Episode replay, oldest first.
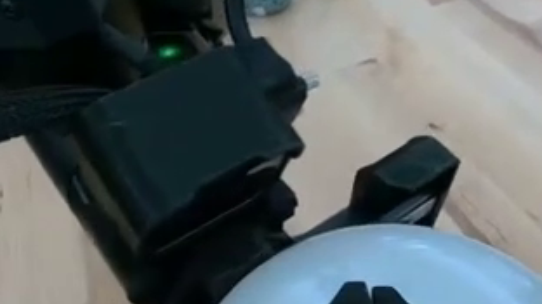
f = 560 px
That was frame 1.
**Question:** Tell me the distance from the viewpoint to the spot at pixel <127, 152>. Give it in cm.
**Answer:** around 14.0 centimetres

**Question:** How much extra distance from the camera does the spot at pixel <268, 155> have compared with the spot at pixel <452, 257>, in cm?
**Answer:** around 2.3 centimetres

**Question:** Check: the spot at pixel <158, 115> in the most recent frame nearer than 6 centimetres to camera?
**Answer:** nope

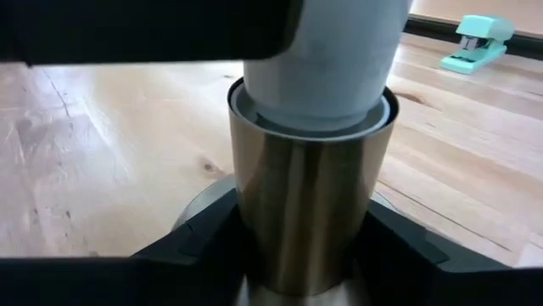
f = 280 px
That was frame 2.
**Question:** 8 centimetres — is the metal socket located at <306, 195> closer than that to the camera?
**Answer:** yep

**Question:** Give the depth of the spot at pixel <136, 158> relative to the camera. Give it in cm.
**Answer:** around 17.3 centimetres

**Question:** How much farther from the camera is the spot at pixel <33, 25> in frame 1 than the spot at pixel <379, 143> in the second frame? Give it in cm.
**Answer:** 8.7 centimetres

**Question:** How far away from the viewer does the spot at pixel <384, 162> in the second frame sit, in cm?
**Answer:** around 17.3 centimetres

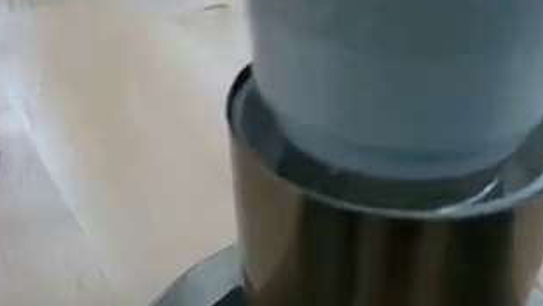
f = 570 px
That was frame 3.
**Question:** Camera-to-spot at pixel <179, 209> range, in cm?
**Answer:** around 18.4 centimetres

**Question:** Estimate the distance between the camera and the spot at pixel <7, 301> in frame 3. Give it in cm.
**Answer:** around 15.4 centimetres

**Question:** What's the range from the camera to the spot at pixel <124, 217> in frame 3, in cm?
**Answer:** around 18.2 centimetres

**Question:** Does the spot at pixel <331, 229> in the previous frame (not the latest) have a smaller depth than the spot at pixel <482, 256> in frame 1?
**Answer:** yep

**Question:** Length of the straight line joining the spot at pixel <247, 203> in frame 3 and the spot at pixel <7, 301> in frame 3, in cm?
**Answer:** around 11.7 centimetres

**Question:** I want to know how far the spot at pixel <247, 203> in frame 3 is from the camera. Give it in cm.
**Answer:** around 6.6 centimetres

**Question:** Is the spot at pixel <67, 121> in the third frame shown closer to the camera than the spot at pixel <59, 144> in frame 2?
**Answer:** nope

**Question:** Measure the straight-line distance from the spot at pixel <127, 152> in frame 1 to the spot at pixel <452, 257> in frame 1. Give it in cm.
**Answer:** around 8.0 centimetres

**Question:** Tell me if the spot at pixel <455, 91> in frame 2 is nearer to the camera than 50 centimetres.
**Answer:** yep

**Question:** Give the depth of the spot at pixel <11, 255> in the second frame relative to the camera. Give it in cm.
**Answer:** around 11.9 centimetres

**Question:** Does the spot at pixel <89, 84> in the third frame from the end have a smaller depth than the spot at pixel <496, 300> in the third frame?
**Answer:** nope

